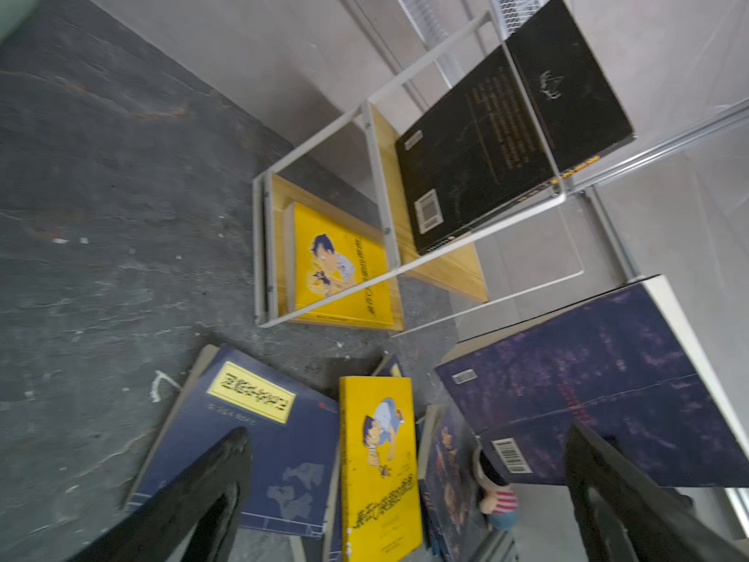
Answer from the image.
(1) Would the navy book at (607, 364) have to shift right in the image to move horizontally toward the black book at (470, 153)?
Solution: No.
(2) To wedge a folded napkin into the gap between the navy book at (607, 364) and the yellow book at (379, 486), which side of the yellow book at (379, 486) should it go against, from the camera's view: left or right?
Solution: Right.
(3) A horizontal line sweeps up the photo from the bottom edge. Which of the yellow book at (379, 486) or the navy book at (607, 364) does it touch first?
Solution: The yellow book.
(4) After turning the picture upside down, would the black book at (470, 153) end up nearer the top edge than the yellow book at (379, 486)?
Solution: No.
